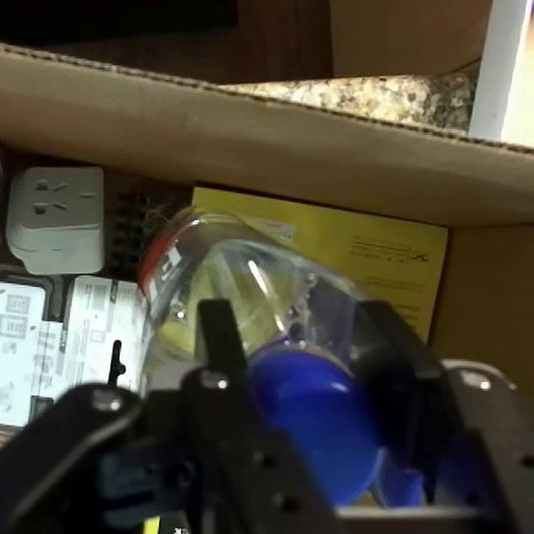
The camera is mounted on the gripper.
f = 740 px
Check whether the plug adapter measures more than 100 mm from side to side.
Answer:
No.
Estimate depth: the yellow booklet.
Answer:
About 394 mm.
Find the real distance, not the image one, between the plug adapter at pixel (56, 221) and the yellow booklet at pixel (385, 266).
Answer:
About 176 mm.
